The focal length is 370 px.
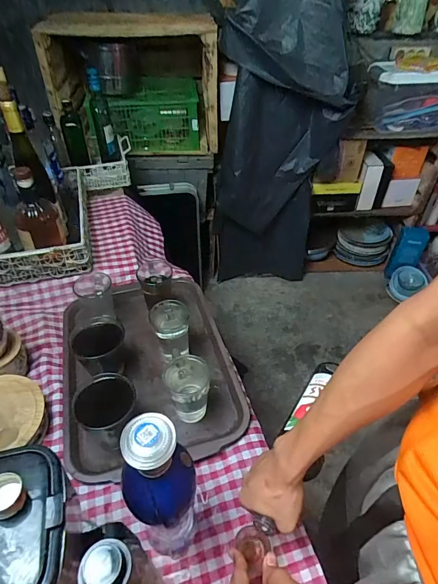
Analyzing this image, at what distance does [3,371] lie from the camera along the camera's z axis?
0.633 m

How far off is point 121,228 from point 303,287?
1.116m

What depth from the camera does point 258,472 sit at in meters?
0.472

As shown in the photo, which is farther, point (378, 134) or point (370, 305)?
point (370, 305)

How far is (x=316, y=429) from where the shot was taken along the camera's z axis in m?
0.404

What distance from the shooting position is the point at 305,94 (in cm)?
125.5

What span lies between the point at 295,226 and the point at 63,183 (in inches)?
40.83

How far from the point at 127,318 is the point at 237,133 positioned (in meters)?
0.929

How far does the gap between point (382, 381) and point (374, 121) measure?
1.358 m

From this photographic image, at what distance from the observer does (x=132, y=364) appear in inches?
27.17

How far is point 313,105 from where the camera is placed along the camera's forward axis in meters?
1.281

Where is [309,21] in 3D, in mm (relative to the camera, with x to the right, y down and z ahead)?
(272, -812, 1113)

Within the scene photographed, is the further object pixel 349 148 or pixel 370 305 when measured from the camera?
pixel 370 305

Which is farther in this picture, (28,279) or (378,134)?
(378,134)

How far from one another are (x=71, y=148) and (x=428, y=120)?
1304 mm

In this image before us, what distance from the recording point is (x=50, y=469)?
33.4 centimetres

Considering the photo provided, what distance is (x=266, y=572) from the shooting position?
1.399 feet

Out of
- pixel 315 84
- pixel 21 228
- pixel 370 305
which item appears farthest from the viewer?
pixel 370 305

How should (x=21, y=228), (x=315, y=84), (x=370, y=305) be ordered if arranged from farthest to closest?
1. (x=370, y=305)
2. (x=315, y=84)
3. (x=21, y=228)

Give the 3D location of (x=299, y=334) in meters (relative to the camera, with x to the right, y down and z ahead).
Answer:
(0.353, 0.186, 1.628)

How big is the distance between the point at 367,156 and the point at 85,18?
112.2cm

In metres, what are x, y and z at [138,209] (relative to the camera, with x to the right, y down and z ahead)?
(-0.234, -0.240, 1.078)

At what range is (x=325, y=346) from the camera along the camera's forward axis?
1.568 meters
